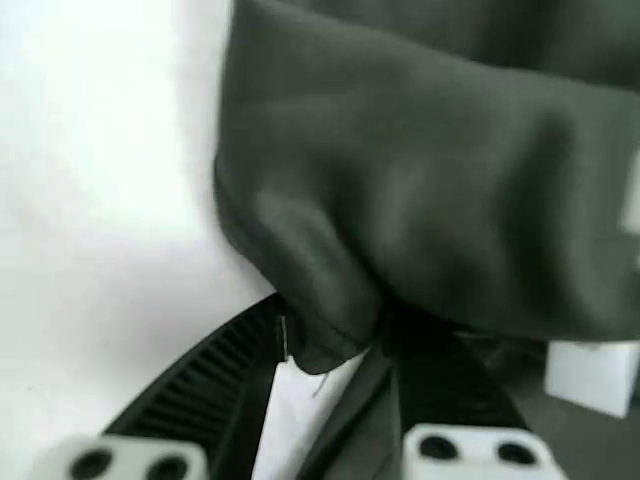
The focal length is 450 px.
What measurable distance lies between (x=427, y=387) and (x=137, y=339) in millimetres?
85

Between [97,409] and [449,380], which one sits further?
[97,409]

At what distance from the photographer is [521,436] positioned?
76 mm

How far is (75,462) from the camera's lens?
0.071m

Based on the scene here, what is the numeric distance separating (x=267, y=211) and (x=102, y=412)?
0.277ft

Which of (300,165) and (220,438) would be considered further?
(300,165)

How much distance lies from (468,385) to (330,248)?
47mm

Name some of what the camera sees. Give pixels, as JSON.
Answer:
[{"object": "black shirt", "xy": [419, 200]}]

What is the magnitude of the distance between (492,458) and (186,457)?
0.048 metres

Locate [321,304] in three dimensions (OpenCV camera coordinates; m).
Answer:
(0.003, 0.019, 0.120)

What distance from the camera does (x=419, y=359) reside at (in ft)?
0.329

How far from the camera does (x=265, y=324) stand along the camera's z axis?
0.115 metres

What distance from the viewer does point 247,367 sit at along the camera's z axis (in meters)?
0.099

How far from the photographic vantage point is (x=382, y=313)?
0.412ft

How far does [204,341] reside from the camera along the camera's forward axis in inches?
4.16

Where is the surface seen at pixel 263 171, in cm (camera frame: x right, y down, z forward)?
(-1.2, -1.6, 11.6)

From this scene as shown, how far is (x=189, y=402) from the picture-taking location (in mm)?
89
